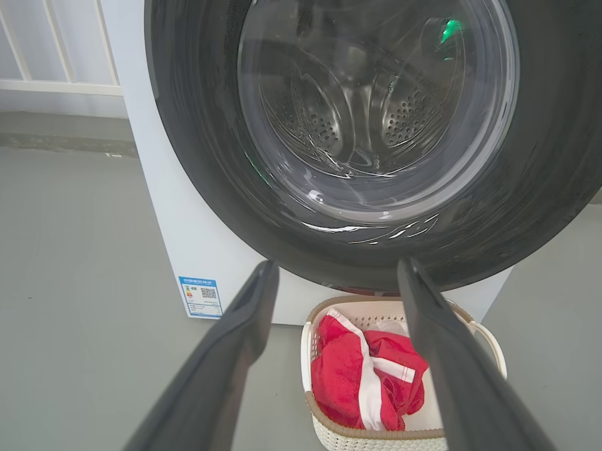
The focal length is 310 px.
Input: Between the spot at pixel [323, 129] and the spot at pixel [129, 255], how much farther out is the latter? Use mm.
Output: 428
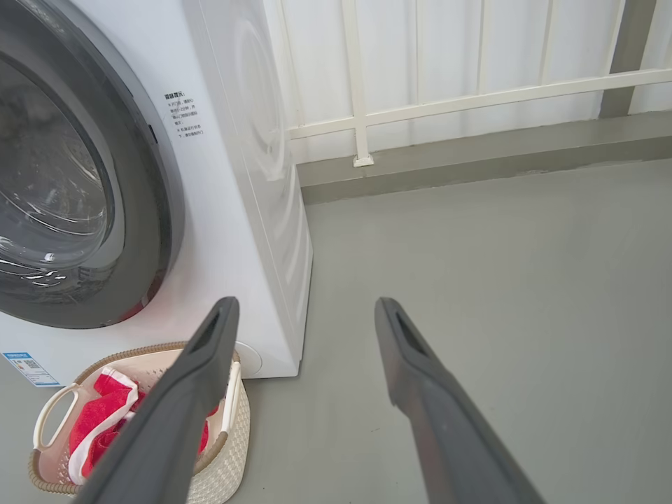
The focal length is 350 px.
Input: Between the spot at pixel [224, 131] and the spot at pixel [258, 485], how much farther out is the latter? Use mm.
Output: 95
